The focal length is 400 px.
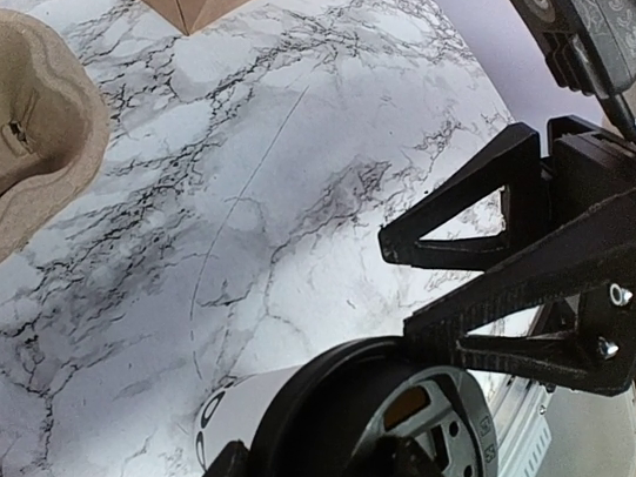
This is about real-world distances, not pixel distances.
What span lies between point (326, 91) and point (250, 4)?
0.315 ft

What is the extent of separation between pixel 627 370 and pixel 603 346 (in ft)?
0.039

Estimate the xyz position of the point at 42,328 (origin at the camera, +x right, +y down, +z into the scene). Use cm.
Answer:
(-12.5, 4.0, 14.7)

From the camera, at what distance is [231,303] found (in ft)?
0.666

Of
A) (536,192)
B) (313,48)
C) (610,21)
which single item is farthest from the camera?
(313,48)

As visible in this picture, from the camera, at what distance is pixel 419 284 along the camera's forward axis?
28.4 cm

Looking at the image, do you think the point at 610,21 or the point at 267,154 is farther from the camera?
the point at 267,154

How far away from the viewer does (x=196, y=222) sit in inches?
8.09

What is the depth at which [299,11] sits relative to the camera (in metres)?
0.304

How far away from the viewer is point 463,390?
4.31 inches

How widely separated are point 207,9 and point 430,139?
22.3 cm

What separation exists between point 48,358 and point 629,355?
0.222 m

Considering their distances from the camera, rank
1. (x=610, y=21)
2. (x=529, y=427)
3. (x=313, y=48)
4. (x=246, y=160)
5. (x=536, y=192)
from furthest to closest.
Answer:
(x=529, y=427), (x=313, y=48), (x=246, y=160), (x=536, y=192), (x=610, y=21)

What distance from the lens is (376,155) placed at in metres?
0.298

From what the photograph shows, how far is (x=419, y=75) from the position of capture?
14.72 inches

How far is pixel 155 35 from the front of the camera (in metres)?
0.222

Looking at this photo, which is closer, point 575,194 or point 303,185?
point 575,194

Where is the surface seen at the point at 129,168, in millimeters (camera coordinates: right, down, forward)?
(-99, -37, 192)

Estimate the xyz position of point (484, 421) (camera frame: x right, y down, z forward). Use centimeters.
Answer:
(5.4, 5.9, 11.2)

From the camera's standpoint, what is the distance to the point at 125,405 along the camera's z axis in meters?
0.158

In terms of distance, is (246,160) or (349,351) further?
(246,160)

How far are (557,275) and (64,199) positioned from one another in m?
0.158

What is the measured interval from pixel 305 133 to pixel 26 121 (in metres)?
0.175
